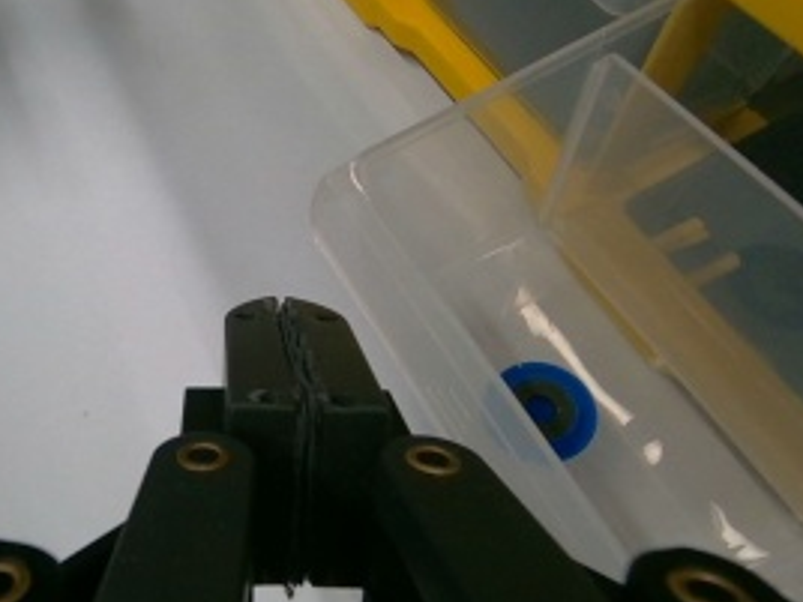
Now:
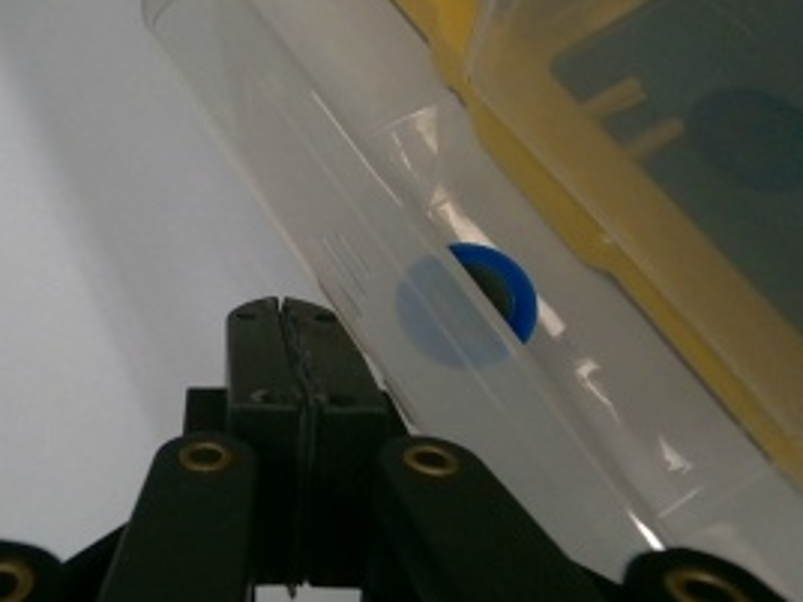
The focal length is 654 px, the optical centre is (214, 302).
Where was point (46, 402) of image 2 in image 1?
hidden
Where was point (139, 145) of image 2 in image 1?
[274, 247]
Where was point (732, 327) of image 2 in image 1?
[779, 430]
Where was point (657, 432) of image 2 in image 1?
[713, 510]
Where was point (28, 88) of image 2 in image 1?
[182, 195]
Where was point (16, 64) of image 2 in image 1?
[172, 175]
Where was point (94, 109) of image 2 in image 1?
[237, 215]
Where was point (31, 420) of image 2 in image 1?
hidden
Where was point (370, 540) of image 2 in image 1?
on the gripper
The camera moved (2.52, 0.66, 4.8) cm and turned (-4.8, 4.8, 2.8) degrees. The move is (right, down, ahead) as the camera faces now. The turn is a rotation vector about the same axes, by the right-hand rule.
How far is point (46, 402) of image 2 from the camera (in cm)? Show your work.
In image 1: hidden, so can't triangulate
Depth by eye ≈ 18.6 cm
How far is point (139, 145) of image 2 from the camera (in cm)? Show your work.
In image 1: (274, 247)
Lens distortion: small
Without the rotation = (274, 247) rotated by (4.8, -4.8, -2.8) degrees = (215, 190)
Shift in x = 215 - 139 = 76 px
Pixels from centre = 215 - 214 = 1 px
Depth = (focal length * move right - pixels from centre * move ahead) / shift = (654 * 2.52 - 1 * 4.8) / 76 = (1648.08 - 4.8) / 76 = 1643.28 / 76 = 21.6 cm
